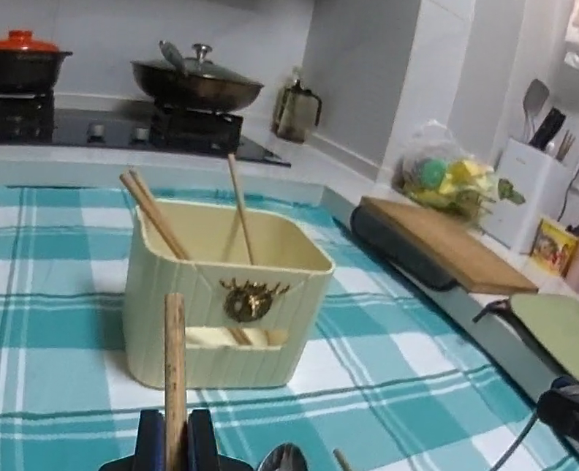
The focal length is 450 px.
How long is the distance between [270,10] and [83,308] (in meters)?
1.191

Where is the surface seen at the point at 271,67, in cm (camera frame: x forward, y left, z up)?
(138.0, 3.3, 53.5)

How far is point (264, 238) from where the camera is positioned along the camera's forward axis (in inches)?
18.31

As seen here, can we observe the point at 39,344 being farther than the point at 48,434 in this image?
Yes

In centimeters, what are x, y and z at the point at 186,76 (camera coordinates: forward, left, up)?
(88.3, 19.5, 33.5)

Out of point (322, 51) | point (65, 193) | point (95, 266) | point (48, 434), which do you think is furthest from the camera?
point (322, 51)

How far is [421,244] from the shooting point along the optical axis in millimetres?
704

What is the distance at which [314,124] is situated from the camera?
135.2cm

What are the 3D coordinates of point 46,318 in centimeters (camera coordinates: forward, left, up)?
(38.0, 23.0, -7.6)

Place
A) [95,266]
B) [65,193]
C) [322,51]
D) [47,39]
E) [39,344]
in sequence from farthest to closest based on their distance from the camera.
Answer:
1. [322,51]
2. [47,39]
3. [65,193]
4. [95,266]
5. [39,344]

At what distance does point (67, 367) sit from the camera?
0.333 metres

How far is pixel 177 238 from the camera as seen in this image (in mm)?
400

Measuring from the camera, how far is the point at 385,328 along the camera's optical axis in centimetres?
56.2

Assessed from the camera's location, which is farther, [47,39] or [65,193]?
[47,39]

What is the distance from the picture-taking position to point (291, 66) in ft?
4.617

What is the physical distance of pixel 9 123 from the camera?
30.45 inches

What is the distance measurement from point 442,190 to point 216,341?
2.546ft

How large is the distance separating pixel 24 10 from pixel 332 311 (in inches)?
43.04

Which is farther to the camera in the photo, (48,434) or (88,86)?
(88,86)

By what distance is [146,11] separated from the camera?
3.700ft

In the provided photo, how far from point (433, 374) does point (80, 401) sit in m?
0.390

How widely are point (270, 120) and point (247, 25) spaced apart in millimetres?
321

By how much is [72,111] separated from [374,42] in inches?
31.93
